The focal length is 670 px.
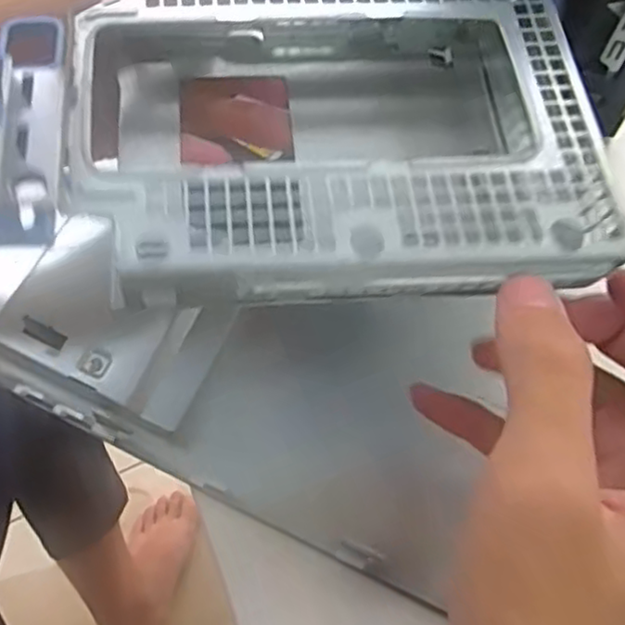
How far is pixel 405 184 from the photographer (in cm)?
21.0

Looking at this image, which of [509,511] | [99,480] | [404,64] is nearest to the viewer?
[509,511]

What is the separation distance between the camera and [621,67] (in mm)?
354

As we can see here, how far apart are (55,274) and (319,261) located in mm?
159

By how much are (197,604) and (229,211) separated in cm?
89.5

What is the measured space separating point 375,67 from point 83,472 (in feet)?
1.77

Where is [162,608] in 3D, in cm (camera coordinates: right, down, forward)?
(-18.9, 35.7, 87.6)

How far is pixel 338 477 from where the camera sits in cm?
29.5

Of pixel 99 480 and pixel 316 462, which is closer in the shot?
pixel 316 462

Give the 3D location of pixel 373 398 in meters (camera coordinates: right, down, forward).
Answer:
(0.024, 0.035, 0.309)

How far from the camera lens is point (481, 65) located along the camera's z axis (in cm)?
26.8

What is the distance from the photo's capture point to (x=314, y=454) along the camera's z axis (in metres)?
0.30

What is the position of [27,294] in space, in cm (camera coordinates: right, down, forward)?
(-13.2, -0.8, 29.8)

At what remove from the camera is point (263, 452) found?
0.30 meters

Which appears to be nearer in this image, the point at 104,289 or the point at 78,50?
the point at 78,50

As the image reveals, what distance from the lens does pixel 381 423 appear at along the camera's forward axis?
0.998ft

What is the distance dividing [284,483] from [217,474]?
2.8 centimetres

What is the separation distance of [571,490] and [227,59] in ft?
0.61

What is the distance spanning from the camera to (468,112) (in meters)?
0.26

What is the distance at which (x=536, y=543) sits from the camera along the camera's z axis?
6.76 inches

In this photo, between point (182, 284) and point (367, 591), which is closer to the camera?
point (182, 284)

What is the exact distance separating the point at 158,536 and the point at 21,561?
0.622ft

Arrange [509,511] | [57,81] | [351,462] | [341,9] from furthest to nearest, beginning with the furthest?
1. [351,462]
2. [341,9]
3. [57,81]
4. [509,511]
